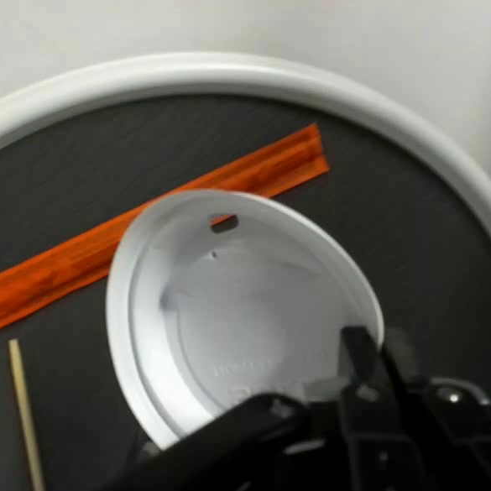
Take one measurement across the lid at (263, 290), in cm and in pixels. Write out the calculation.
Real size: about 7.5 cm
Edges: (109, 340), (354, 262)
Size in the image = sqrt((354 - 109)^2 + (340 - 262)^2) = 257 px
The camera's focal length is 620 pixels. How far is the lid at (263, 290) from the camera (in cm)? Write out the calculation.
Depth = focal length * real size / size in the image = 620 * 7.5 / 257 = 18.1 cm
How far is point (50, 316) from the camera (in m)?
0.31
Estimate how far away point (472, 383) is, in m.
0.40
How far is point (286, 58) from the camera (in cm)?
31.6
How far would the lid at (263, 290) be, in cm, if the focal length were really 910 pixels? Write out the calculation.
Depth = focal length * real size / size in the image = 910 * 7.5 / 257 = 26.6 cm
